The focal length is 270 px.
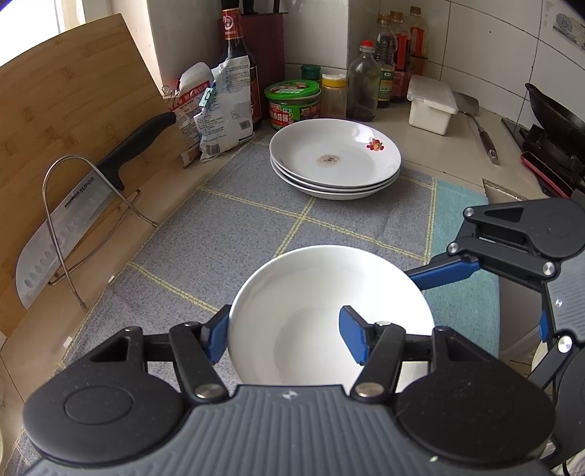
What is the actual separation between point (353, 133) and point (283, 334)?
35.6 cm

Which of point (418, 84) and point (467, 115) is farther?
point (467, 115)

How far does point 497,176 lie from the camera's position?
1.312 feet

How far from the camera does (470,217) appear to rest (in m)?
0.139

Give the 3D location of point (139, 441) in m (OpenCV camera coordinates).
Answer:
(-0.030, 0.039, 0.038)

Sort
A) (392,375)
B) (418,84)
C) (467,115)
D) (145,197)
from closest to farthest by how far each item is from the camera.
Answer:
(392,375) → (145,197) → (418,84) → (467,115)

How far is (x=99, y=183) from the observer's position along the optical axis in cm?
24.7

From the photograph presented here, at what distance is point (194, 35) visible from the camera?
372 millimetres

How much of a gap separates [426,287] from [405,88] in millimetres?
646

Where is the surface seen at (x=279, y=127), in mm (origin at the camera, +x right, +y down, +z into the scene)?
(-19, -221, 475)

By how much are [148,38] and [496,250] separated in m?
0.524

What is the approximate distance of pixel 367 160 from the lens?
14.90 inches

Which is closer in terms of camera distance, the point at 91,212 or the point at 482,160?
the point at 91,212

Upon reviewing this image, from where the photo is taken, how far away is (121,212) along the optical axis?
353mm

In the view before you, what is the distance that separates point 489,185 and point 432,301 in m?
0.298

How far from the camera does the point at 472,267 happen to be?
0.127 meters

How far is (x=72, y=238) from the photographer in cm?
23.0

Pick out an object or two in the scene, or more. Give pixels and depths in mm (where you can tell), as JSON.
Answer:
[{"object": "bamboo board", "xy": [66, 120]}, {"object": "white bowl", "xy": [329, 311], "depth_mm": 168}, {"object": "wok", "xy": [548, 110]}, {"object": "white box", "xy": [431, 104], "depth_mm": 442}, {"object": "knife", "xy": [73, 211], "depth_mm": 225}, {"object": "grey checked mat", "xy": [227, 234], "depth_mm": 315}]
